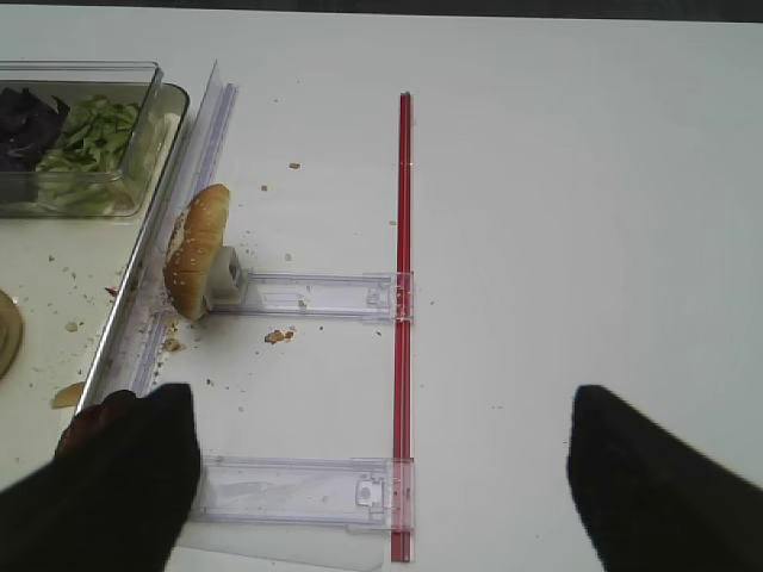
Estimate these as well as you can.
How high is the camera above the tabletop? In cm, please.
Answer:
34.0
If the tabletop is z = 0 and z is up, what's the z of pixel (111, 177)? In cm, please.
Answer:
3.0
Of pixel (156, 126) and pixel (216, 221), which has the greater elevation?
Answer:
pixel (216, 221)
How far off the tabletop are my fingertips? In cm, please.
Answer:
22.4
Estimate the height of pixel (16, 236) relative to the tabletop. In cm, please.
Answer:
0.0
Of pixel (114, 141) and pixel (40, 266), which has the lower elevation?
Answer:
pixel (40, 266)
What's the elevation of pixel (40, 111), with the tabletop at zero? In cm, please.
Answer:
2.5
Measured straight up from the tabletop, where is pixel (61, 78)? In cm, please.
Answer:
3.8
